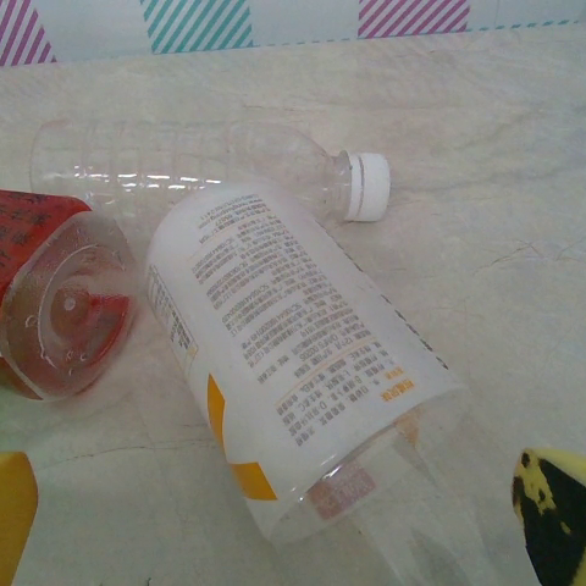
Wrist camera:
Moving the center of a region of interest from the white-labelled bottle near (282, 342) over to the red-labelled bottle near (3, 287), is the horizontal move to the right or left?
left
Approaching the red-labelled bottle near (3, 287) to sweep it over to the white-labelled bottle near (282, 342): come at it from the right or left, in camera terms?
left
